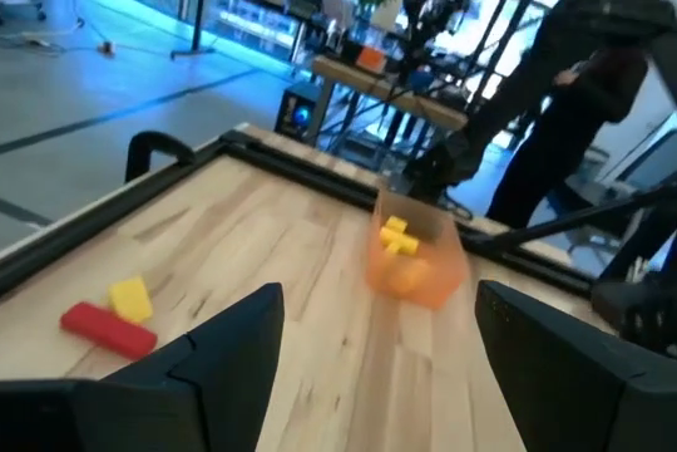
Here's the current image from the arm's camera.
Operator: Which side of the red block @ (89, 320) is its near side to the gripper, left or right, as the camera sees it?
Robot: Right
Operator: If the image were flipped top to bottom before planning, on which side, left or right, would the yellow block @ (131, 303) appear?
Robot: Left
